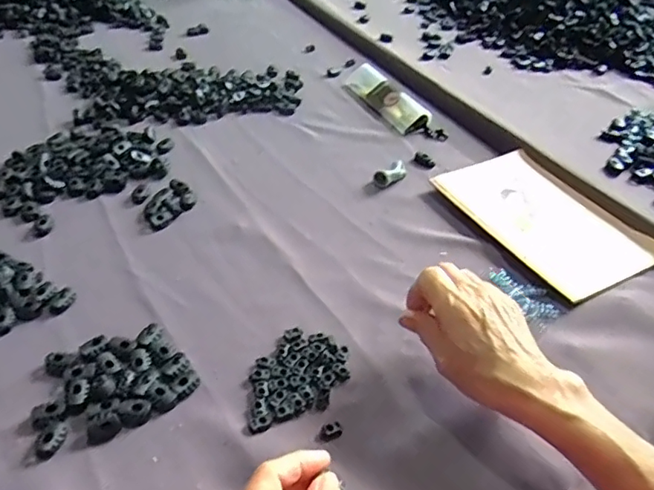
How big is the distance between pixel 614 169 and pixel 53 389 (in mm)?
617

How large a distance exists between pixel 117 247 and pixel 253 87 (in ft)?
1.123

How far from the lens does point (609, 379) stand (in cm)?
43.5

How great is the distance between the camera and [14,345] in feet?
1.394

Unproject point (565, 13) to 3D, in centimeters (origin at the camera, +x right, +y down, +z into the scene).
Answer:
(40.3, -39.0, 91.8)

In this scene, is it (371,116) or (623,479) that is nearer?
(623,479)

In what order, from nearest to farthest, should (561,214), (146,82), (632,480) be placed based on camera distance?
1. (632,480)
2. (561,214)
3. (146,82)

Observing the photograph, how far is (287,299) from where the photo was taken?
482mm

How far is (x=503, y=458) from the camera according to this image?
1.230ft

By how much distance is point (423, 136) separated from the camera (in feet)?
2.365

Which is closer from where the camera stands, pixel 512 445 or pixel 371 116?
pixel 512 445

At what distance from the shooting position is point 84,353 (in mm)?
419

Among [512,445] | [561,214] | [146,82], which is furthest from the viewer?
[146,82]

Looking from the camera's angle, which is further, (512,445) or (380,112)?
(380,112)

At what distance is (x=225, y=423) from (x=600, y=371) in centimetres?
29.7

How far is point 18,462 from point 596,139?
0.711 metres

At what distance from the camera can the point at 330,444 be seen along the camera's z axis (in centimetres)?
38.1

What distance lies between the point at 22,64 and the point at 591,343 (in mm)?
820

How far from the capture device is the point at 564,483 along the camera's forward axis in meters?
0.376

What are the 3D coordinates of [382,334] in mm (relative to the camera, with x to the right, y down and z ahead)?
(47, 76, 459)

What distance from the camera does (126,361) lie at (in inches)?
16.39

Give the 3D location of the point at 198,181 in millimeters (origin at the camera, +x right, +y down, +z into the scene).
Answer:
(-143, -70, 602)

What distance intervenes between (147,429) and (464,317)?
0.234m
